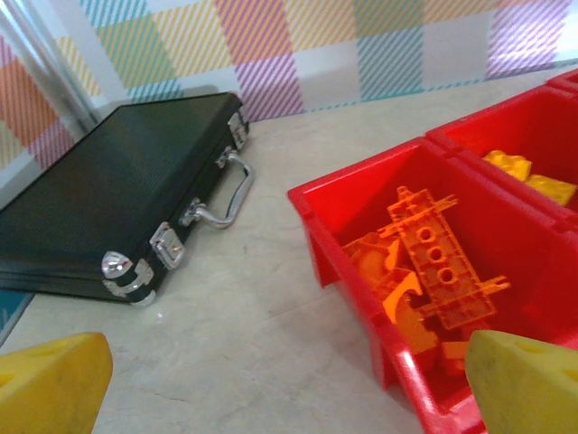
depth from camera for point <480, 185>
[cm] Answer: 23
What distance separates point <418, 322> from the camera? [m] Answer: 0.22
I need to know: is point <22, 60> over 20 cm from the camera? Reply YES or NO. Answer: YES
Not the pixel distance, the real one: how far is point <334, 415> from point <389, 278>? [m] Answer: 0.09
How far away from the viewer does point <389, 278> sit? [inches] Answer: 9
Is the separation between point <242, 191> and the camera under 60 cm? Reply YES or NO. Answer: YES
